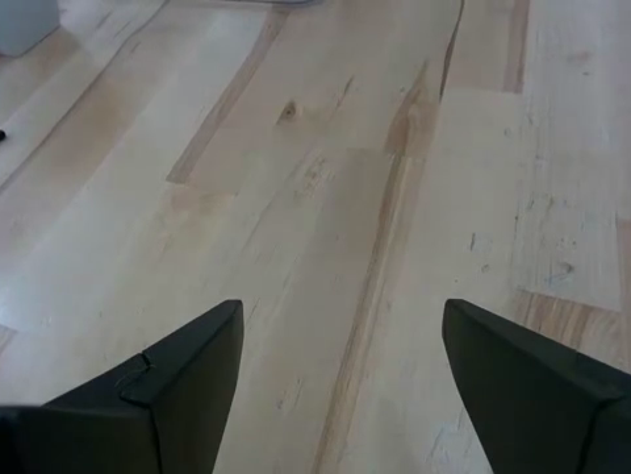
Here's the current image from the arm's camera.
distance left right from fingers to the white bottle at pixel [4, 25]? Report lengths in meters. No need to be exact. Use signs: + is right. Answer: -0.23
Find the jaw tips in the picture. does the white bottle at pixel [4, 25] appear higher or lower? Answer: higher
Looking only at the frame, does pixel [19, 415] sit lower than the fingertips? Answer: yes
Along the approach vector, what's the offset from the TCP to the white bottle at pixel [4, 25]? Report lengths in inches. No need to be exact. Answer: 9
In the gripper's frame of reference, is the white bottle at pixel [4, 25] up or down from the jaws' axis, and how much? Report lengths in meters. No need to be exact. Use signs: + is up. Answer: 0.10
